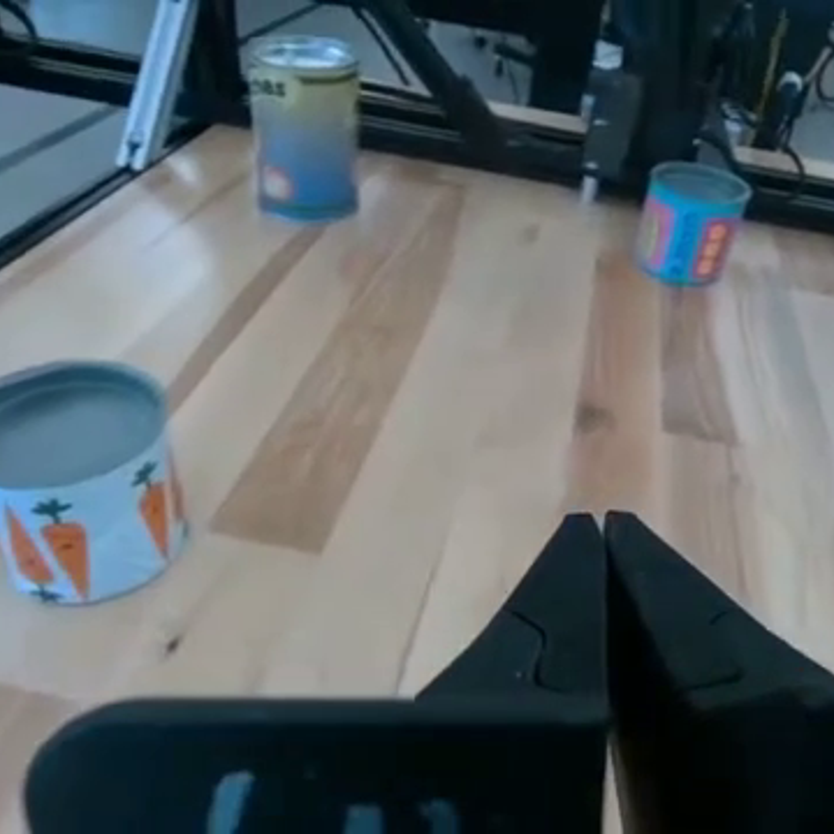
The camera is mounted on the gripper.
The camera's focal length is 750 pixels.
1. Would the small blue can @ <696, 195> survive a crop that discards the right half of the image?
no
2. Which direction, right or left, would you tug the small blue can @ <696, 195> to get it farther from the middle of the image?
right
